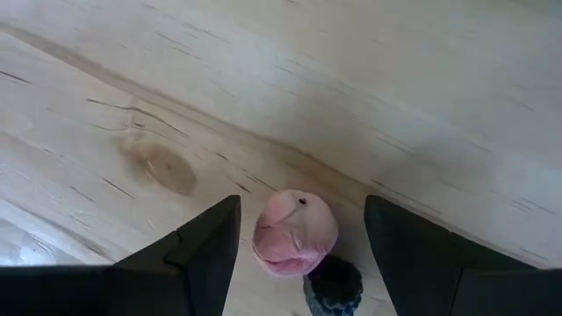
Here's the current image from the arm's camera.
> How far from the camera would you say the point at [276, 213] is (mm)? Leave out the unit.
96
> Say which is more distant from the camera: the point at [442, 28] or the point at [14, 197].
point at [14, 197]
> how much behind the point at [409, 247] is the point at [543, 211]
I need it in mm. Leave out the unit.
21
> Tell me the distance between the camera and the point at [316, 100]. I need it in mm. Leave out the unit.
103
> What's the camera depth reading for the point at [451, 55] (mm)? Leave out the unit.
94
